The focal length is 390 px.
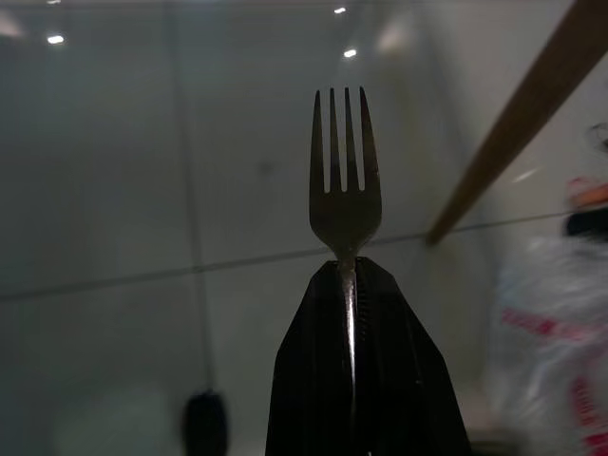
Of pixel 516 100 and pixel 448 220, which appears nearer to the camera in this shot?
pixel 516 100

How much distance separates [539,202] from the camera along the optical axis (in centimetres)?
82.6

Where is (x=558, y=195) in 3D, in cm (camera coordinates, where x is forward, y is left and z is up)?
(84.1, -55.1, 7.3)

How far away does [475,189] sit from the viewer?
0.51 m

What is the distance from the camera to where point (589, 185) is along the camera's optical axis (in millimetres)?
870

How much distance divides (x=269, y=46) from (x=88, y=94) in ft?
1.26

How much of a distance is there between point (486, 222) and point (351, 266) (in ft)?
2.56

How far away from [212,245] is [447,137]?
53.3 cm

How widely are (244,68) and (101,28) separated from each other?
312mm

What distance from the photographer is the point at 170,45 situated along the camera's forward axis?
2.662 feet

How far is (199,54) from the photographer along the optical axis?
2.662ft

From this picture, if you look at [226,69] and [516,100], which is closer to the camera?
[516,100]

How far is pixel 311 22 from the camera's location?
0.86 m

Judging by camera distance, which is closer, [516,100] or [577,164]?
[516,100]

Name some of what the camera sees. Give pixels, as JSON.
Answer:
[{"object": "fork", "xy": [346, 214]}]

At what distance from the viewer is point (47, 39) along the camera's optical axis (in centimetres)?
81.6

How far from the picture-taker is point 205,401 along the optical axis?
0.62 meters

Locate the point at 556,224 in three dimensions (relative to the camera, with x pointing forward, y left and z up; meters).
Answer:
(0.822, -0.534, 0.010)
